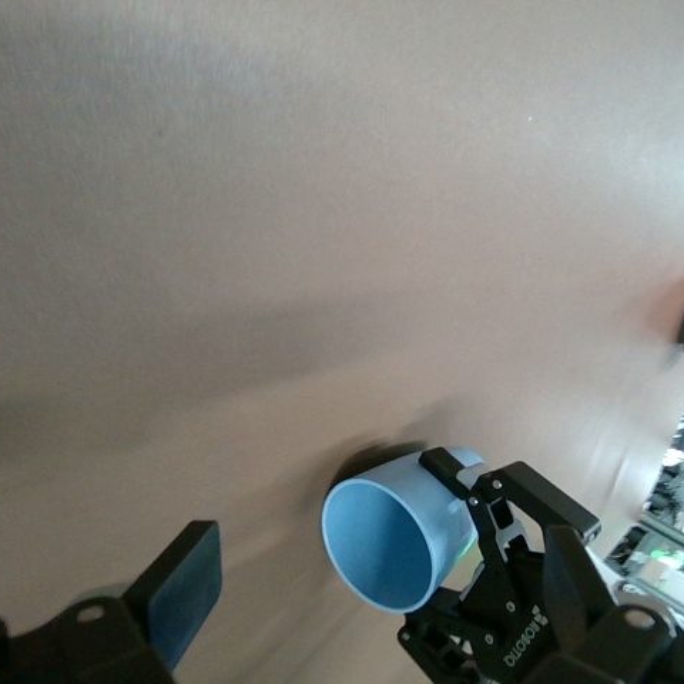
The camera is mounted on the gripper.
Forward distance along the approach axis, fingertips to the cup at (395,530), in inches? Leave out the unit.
7.5

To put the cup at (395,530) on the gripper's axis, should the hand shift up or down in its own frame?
down

